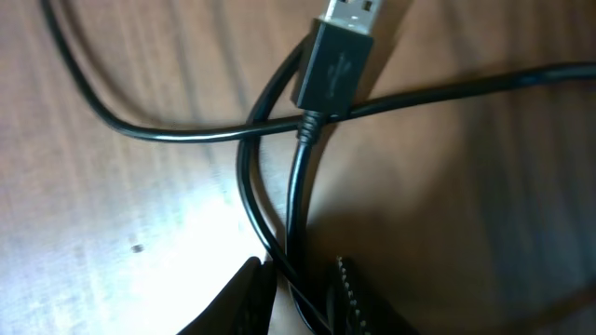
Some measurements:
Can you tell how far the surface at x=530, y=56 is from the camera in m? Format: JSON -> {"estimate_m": 0.087}
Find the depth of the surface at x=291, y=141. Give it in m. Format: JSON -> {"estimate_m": 0.099}
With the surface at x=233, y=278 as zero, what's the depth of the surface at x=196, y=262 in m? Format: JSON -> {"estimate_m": 0.028}
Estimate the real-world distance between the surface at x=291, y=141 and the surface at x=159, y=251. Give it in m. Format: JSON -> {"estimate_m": 0.062}
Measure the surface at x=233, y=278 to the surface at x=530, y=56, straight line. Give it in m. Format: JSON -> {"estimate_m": 0.105}
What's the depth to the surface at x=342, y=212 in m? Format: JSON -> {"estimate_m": 0.097}
